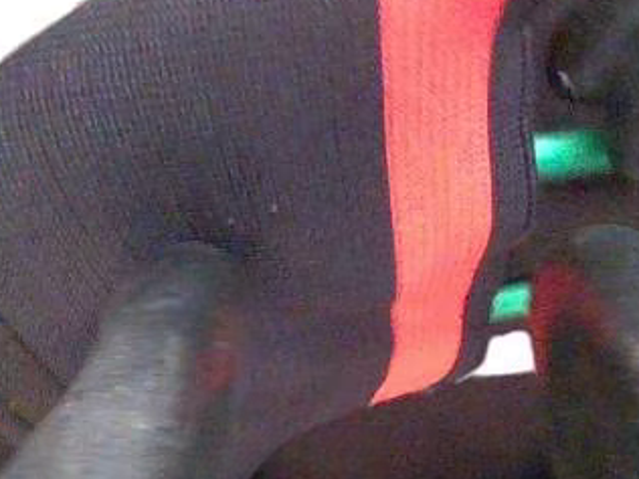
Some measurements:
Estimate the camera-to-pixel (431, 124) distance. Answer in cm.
roughly 10.2 cm
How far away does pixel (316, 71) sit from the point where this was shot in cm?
roughly 9.6 cm
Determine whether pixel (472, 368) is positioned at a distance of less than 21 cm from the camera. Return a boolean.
true
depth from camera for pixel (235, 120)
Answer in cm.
roughly 9.8 cm
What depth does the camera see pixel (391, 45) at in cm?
roughly 9.5 cm
